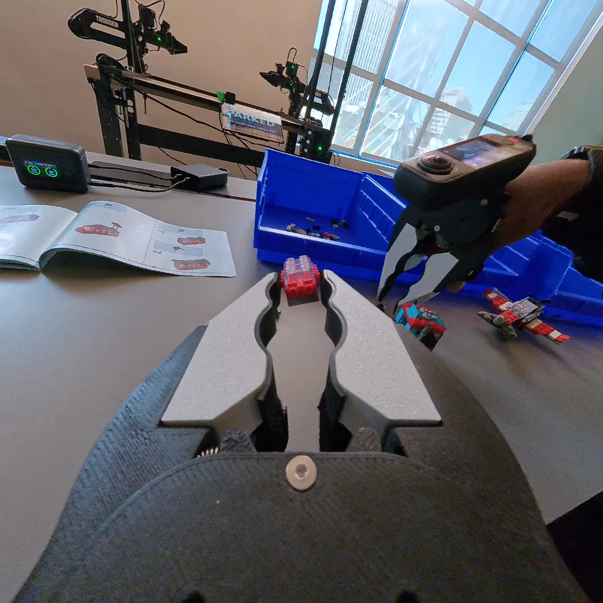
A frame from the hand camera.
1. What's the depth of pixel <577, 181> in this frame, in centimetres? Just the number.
22.2
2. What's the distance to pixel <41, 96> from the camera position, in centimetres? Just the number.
182.4
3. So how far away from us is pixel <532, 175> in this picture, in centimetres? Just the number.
22.6
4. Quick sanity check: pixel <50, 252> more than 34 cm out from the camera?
no
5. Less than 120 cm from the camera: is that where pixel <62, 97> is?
no
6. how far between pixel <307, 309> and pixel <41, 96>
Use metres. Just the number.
2.839
